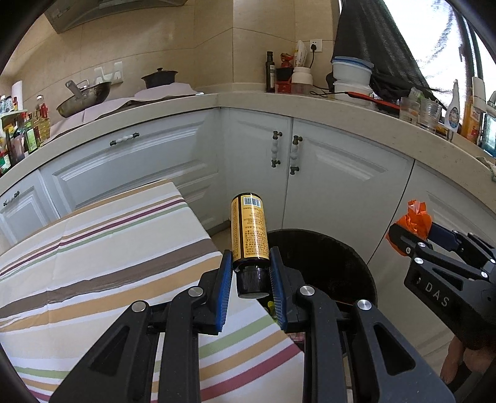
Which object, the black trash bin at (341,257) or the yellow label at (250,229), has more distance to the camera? the black trash bin
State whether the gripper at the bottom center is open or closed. The gripper is closed around an object.
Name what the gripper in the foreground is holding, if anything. a bottle with a yellow label
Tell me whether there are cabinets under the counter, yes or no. Yes, there are cabinets under the counter.
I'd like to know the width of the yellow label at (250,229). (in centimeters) 1.5 cm
